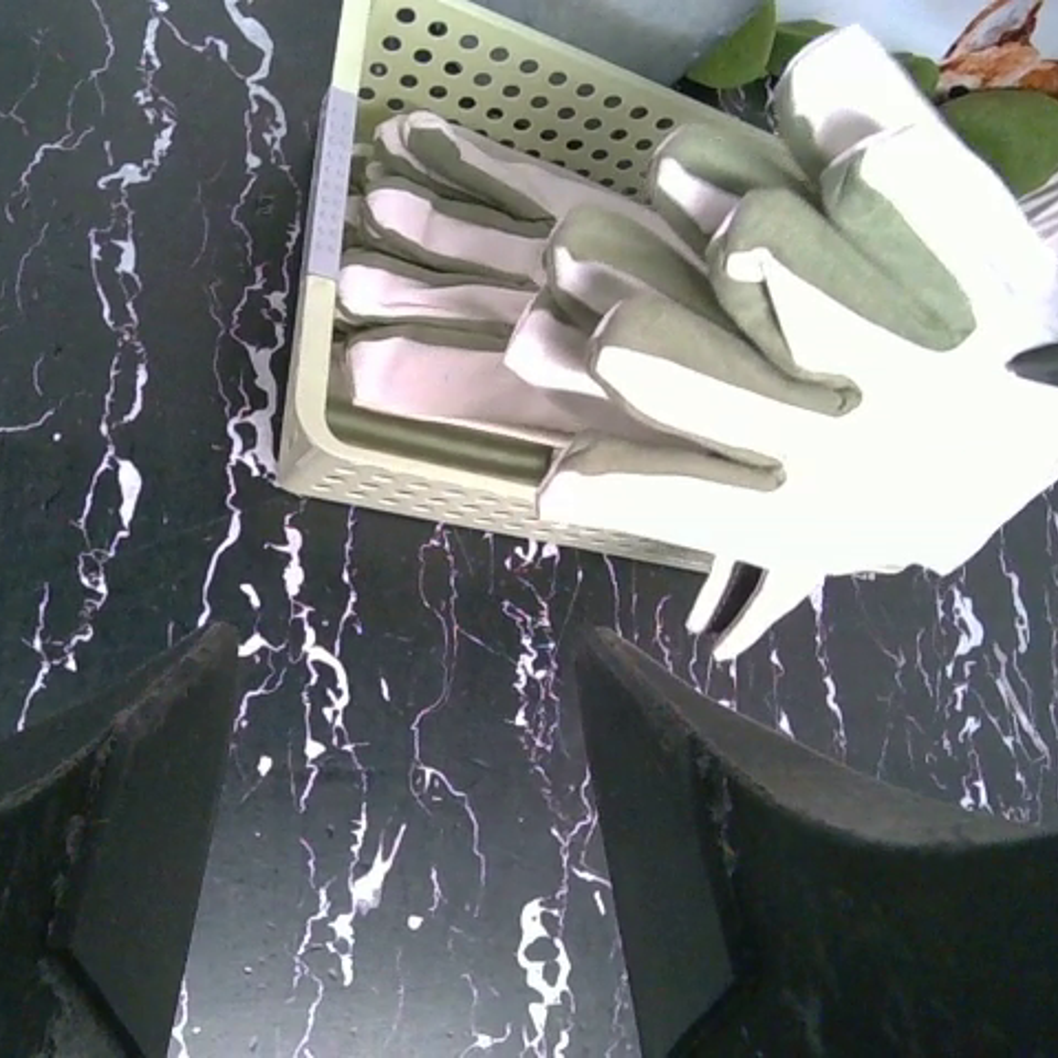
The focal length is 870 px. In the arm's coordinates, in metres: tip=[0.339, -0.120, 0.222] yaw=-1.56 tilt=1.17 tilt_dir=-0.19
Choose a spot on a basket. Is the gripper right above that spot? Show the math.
Basket: at (455, 60)
Going straight down, the gripper lands at: (178, 708)
Offset right in the image: about 0.087 m
Offset up in the image: about 0.280 m
Image right, in the arm's axes = (cos(yaw), sin(yaw)) = (cos(-1.56), sin(-1.56)) = (0.011, -1.000)
Image up, in the arm's axes = (-sin(yaw), cos(yaw)) = (1.000, 0.011)
Move = offset right * image right + offset up * image up = 0.087 * (0.011, -1.000) + 0.280 * (1.000, 0.011) = (0.281, -0.084) m
Goal = tip + move = (0.339, -0.120) + (0.281, -0.084) = (0.620, -0.204) m
Distance to move = sqrt(0.281^2 + (-0.084)^2) = 0.293 m
Lined up (within 0.02 m)? 0.293 >= 0.02, so no
